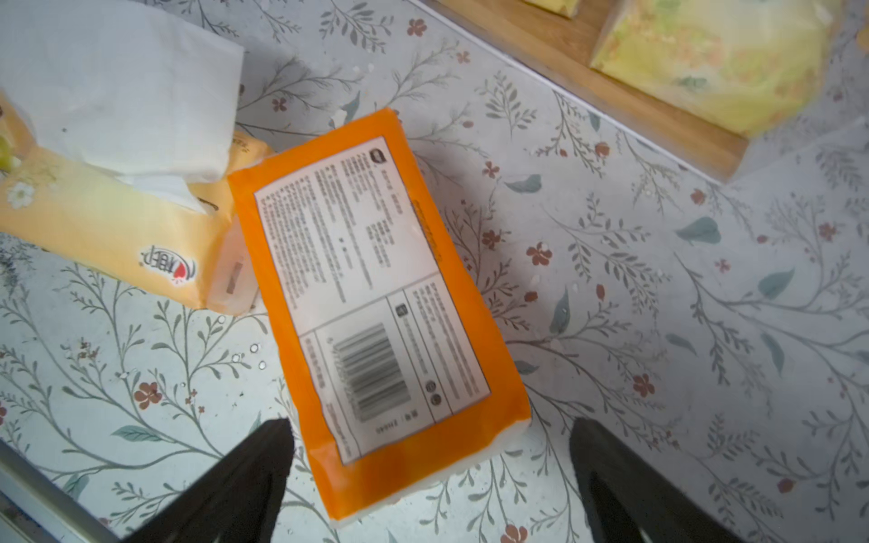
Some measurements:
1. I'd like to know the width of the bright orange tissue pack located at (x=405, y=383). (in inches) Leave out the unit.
3.5
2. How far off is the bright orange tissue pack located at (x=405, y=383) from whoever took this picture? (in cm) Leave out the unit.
12.9
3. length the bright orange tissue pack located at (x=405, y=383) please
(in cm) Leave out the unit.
15.6
